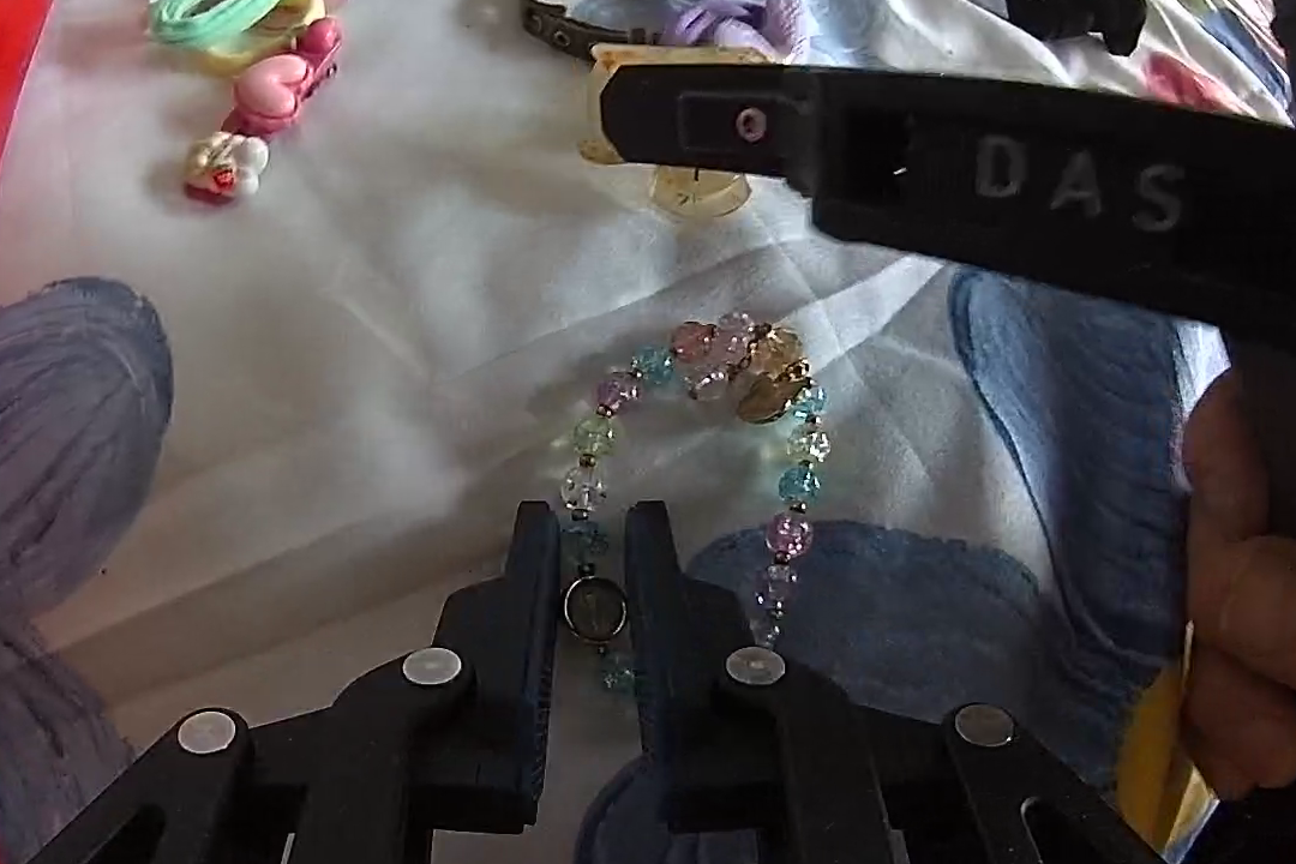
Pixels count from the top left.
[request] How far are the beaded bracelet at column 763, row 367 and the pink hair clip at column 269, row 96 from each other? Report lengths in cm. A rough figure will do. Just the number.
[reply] 12
